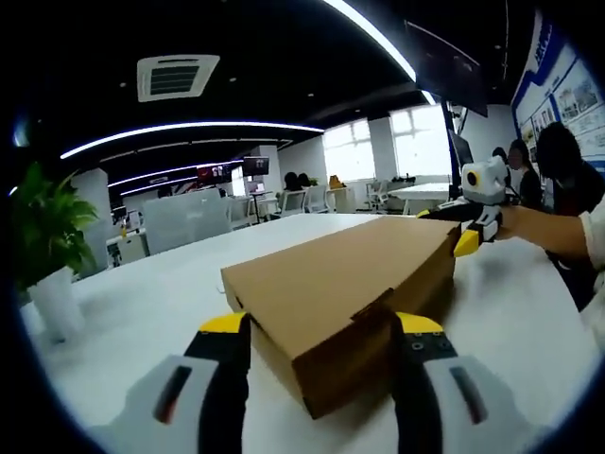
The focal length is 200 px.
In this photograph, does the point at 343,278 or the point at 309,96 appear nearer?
the point at 343,278

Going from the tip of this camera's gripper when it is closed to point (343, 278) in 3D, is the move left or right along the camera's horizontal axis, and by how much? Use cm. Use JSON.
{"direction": "right", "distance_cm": 2.3}

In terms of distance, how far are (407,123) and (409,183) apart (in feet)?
5.010

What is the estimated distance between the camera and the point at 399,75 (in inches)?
102.14

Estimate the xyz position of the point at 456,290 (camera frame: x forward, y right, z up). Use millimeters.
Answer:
(239, 211, -93)

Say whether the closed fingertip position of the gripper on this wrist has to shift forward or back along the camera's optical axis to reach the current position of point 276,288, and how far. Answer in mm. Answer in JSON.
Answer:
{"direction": "forward", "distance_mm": 22}

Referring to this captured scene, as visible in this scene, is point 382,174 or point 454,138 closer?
point 454,138

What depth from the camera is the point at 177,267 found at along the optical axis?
0.484 m

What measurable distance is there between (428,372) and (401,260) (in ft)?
0.428

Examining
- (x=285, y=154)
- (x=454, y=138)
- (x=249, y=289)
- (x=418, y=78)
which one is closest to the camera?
(x=249, y=289)

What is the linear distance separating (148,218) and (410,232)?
3.397 ft

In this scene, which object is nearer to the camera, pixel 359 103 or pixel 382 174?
pixel 359 103

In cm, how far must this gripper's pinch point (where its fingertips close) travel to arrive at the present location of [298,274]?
4.6

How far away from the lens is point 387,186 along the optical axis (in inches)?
176.83

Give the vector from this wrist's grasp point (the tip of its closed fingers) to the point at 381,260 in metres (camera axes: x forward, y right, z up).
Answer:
(0.054, 0.063, 0.021)

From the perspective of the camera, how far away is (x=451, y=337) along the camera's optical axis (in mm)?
160

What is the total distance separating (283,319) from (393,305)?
7.7 cm

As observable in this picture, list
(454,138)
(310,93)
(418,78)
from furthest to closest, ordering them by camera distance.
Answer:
(310,93)
(454,138)
(418,78)

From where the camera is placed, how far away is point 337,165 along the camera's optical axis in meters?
5.549

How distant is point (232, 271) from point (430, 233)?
238 mm

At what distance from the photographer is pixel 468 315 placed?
181 millimetres

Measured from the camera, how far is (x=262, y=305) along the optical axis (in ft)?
0.406

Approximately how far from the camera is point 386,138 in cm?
440.4

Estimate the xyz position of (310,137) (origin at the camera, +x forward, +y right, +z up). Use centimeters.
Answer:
(574.1, -21.3, 285.8)

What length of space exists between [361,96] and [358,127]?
1.308 metres

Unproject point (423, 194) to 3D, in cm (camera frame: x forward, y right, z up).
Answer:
(175.7, 104.6, 34.8)

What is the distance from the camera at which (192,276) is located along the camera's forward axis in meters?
0.408
